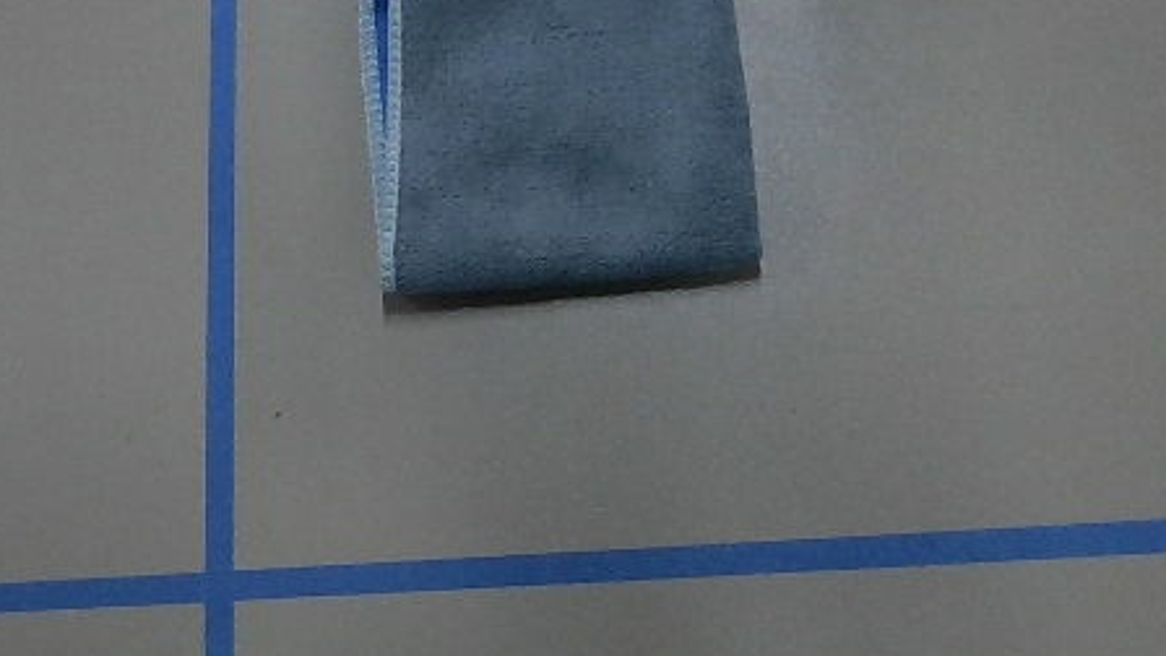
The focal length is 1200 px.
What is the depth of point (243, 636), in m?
0.40
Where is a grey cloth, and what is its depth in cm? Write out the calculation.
Position in the image: (571, 97)
Edges: (368, 117), (743, 81)
Span in the image = sqrt((743 - 368)^2 + (117 - 81)^2) = 377 px
Real span ≈ 12.7 cm
Depth = focal length * real span / span in the image = 1200 * 12.7 / 377 = 40.4 cm
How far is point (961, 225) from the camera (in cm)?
38.3
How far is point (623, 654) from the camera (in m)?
0.38
